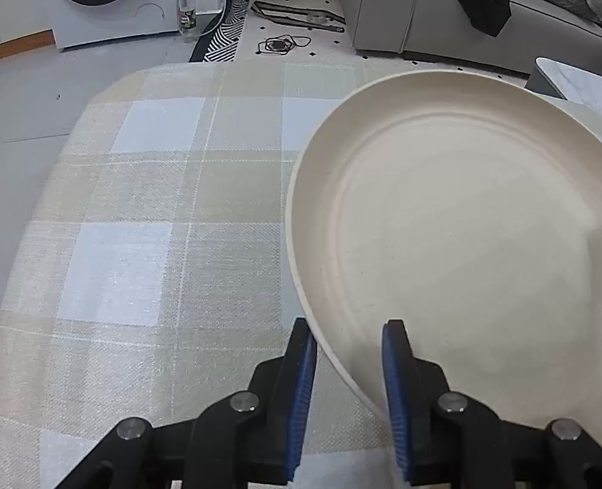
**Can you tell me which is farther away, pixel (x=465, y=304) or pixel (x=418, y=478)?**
pixel (x=465, y=304)

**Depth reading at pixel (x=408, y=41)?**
62.4 inches

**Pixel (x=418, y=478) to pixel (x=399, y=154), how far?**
6.2 inches

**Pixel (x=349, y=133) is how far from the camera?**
7.0 inches

